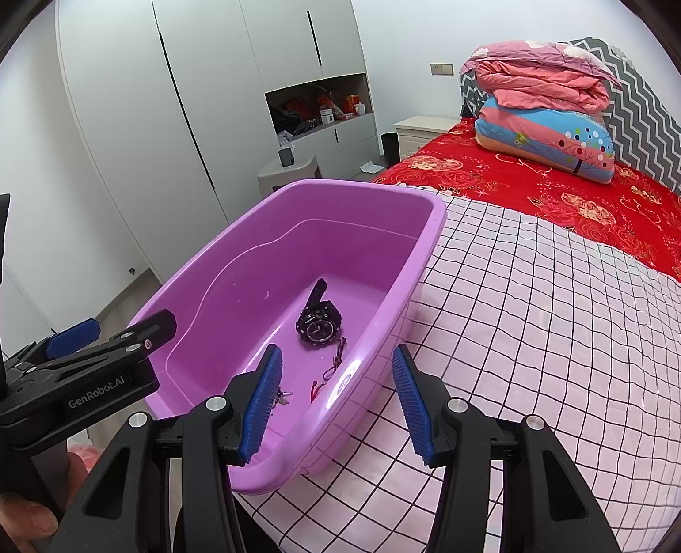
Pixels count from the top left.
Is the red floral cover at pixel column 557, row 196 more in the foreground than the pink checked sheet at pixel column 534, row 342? no
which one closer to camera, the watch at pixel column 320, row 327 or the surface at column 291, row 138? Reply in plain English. The watch at pixel column 320, row 327 is closer to the camera.
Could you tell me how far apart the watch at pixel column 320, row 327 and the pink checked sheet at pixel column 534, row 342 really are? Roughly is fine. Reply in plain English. It comes to 0.33 m.
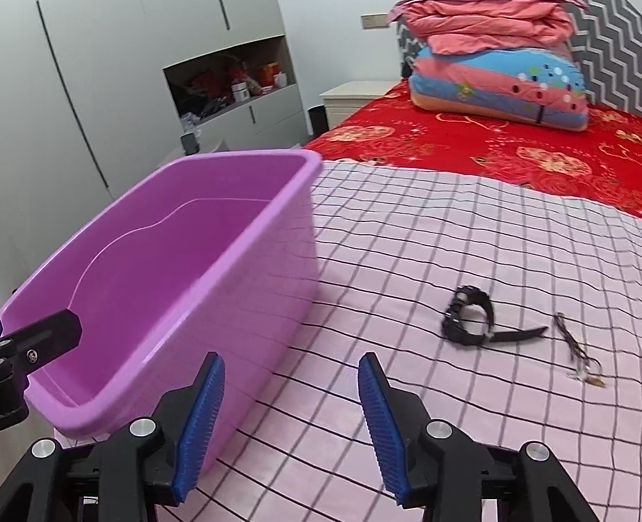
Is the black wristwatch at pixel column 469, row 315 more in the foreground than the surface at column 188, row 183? yes
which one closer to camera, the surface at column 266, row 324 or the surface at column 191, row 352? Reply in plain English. The surface at column 191, row 352 is closer to the camera.
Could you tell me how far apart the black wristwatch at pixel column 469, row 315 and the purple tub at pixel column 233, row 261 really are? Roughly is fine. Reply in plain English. It comes to 0.30 m.
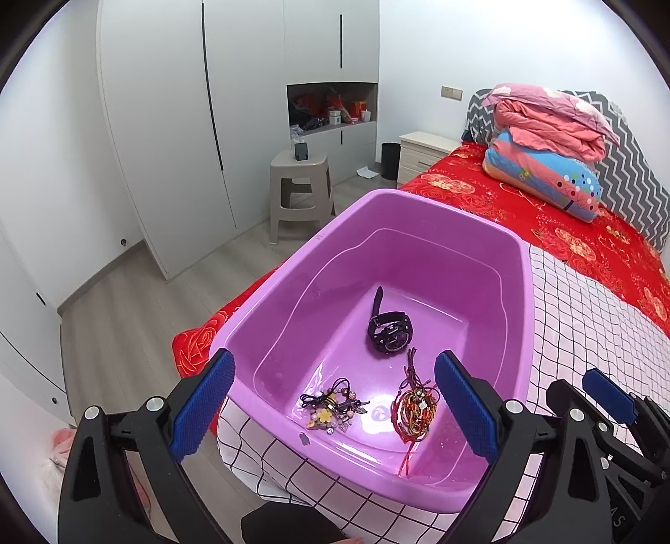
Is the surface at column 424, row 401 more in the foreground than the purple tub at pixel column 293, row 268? no
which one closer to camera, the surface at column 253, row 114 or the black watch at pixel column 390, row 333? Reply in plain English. The black watch at pixel column 390, row 333 is closer to the camera.
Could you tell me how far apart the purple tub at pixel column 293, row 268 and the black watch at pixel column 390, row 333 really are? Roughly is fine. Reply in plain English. It comes to 0.18 m.
